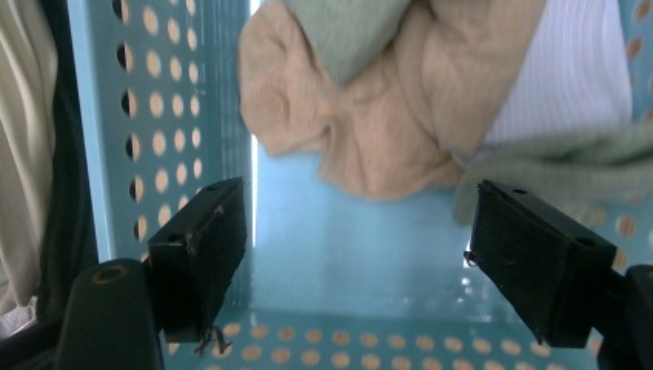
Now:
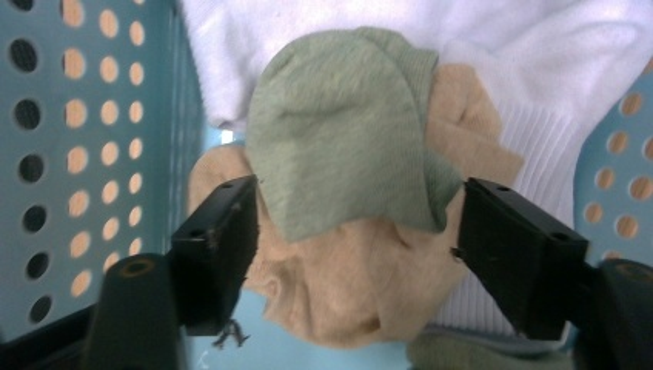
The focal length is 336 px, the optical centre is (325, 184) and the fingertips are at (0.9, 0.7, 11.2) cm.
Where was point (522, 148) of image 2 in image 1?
out of view
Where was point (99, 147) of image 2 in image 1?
out of view
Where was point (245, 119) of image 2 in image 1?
out of view
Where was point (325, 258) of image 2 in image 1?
[374, 109]
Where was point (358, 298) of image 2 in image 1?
[409, 146]
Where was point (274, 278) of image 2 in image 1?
[328, 124]
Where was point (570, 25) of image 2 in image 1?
out of view
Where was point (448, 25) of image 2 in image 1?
out of view
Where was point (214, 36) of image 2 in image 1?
out of view
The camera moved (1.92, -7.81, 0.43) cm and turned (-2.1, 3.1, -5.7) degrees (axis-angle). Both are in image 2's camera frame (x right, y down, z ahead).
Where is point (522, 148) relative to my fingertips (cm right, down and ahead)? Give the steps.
Same point in image 1: out of view, so can't triangulate
Estimated depth ≈ 13.4 cm
Right of the camera = (x - centre x) × depth / focal length = (522 - 325) × 13.4 / 336 = 7.9 cm
Down from the camera = (y - centre y) × depth / focal length = (148 - 184) × 13.4 / 336 = -1.4 cm
From the fingertips = (right, down, depth) - fingertips = (7.9, -1.4, 13.4) - (0.9, 0.7, 11.2) = (7.0, -2.1, 2.2) cm
Would the fingertips close on that exact spot? no
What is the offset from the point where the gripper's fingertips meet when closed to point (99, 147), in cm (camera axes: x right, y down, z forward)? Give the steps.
Same point in image 1: out of view, so can't triangulate
Estimated depth ≈ 11.9 cm
Right of the camera = (x - centre x) × depth / focal length = (99 - 325) × 11.9 / 336 = -8.0 cm
Down from the camera = (y - centre y) × depth / focal length = (147 - 184) × 11.9 / 336 = -1.3 cm
From the fingertips = (right, down, depth) - fingertips = (-8.0, -1.3, 11.9) - (0.9, 0.7, 11.2) = (-8.9, -2.0, 0.7) cm
Would the fingertips close on that exact spot? no
